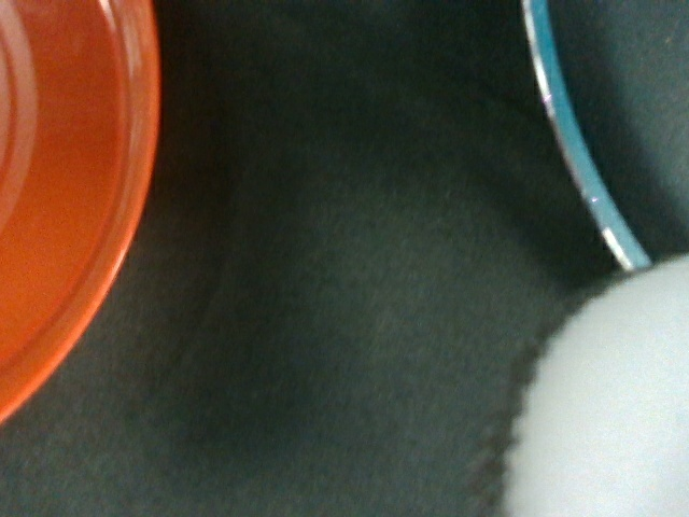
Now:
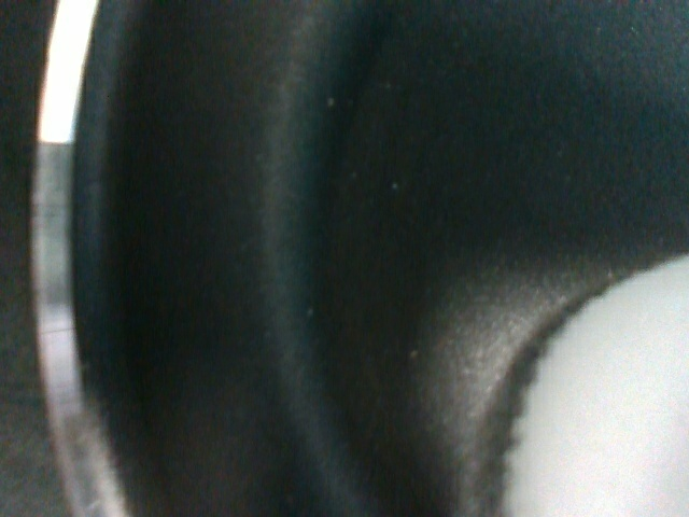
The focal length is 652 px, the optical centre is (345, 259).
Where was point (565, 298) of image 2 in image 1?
out of view
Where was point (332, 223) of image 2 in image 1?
out of view
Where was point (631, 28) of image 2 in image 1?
out of view
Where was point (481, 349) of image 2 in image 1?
out of view
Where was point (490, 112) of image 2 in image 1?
out of view
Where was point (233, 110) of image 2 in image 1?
out of view
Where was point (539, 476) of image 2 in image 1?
out of view
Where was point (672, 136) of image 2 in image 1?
out of view
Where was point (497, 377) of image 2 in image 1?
out of view
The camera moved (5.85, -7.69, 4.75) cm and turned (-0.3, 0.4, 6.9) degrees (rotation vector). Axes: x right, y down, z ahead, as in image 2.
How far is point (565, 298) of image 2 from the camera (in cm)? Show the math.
In image 1: out of view, so can't triangulate
Estimated depth ≈ 11.4 cm
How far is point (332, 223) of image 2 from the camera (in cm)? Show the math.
In image 1: out of view, so can't triangulate
Estimated depth ≈ 11.4 cm
